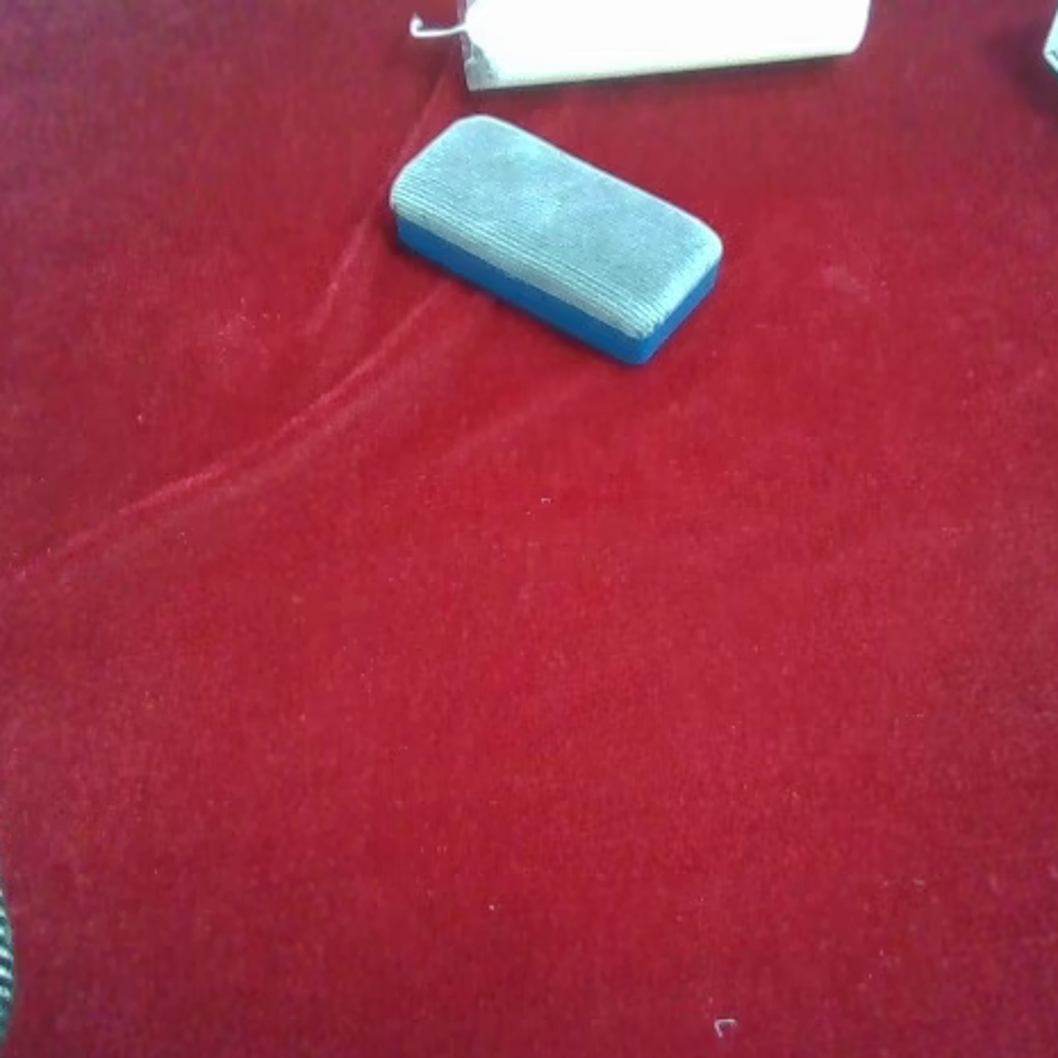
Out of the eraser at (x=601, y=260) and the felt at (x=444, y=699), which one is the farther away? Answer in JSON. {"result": "eraser"}
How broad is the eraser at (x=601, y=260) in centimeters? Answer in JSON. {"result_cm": 5.8}
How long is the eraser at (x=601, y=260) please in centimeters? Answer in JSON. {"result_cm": 11.4}
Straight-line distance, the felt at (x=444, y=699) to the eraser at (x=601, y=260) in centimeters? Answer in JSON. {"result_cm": 16.4}
